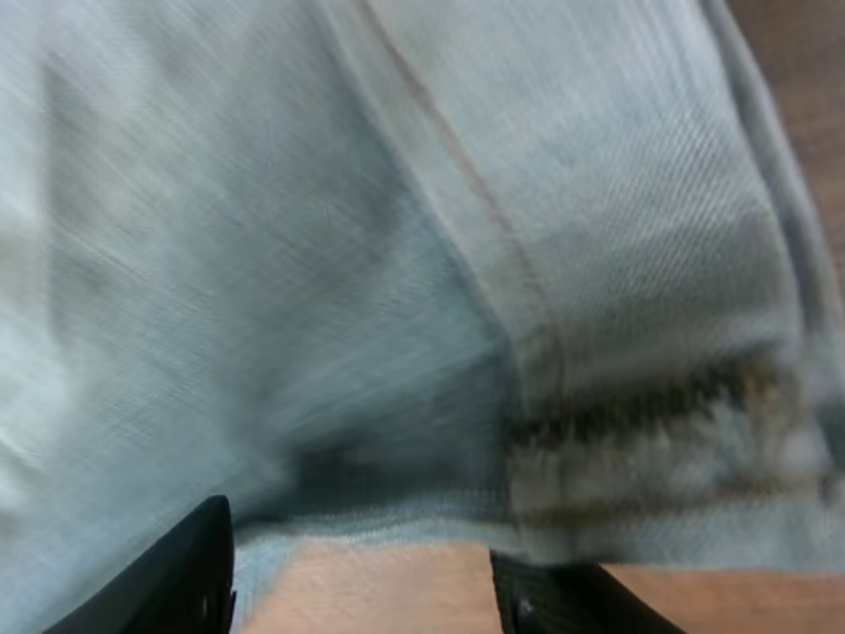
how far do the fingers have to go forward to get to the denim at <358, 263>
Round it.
Roughly 1 in ahead of the tips.

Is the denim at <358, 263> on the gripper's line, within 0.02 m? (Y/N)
N

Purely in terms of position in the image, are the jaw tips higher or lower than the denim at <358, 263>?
The jaw tips are lower in the image.

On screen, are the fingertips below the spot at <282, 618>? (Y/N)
N.

